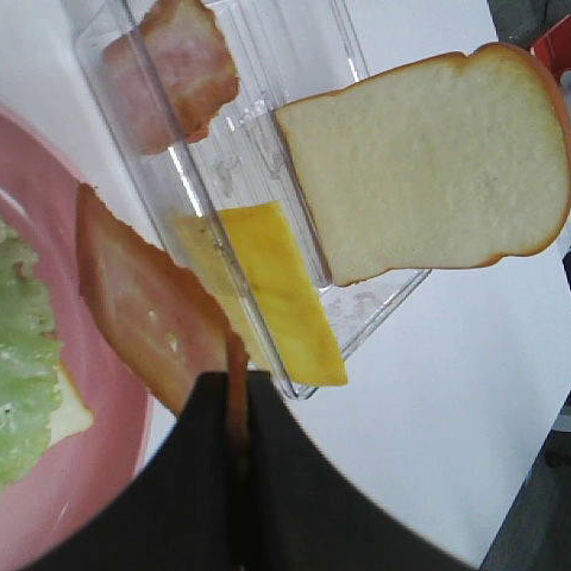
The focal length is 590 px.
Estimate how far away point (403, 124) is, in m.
0.284
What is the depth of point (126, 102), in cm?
24.4
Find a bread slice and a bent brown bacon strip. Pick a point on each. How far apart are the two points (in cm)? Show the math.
Bread slice: pixel (437, 163), depth ≈ 28.0 cm
Bent brown bacon strip: pixel (186, 44), depth ≈ 20.2 cm
Gap across the image ≈ 11.7 cm
Depth gap = 28.0 - 20.2 = 7.8 cm
Distance = sqrt(gap across the image^2 + depth gap^2) = sqrt(11.7^2 + 7.8^2) = 14.1 cm
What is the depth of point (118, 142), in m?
0.264
